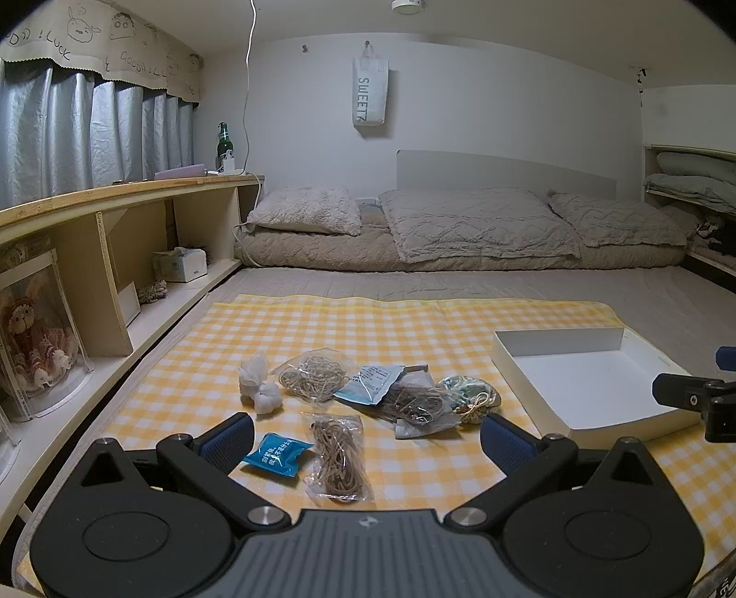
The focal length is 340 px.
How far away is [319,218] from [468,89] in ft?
2.968

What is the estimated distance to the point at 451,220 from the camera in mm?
1112

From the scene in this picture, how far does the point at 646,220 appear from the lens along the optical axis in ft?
3.647

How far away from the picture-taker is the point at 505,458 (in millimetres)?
114

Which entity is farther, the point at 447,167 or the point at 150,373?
the point at 447,167

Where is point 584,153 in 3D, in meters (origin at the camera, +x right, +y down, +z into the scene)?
(1.067, -0.902, 1.262)

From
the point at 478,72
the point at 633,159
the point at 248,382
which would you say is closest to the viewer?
the point at 248,382

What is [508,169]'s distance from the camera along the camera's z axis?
1313 mm

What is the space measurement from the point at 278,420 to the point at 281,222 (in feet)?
2.674

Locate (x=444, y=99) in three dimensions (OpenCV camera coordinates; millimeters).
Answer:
(324, -1006, 1176)

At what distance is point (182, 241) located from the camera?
1058 mm

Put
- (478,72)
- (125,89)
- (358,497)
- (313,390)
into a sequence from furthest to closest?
(478,72) → (125,89) → (313,390) → (358,497)

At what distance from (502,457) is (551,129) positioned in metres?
1.700

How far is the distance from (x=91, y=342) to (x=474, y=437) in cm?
63.4

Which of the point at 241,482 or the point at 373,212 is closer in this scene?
the point at 241,482

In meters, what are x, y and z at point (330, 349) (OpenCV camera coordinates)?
(-0.067, 0.023, 0.601)

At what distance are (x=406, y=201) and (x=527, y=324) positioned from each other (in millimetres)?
716

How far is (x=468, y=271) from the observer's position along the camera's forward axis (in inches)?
42.89

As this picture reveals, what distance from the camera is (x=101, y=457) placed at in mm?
72

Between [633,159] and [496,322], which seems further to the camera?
[633,159]

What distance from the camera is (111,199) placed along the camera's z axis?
40.3 cm

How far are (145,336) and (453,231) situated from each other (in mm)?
952

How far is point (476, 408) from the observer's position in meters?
0.400
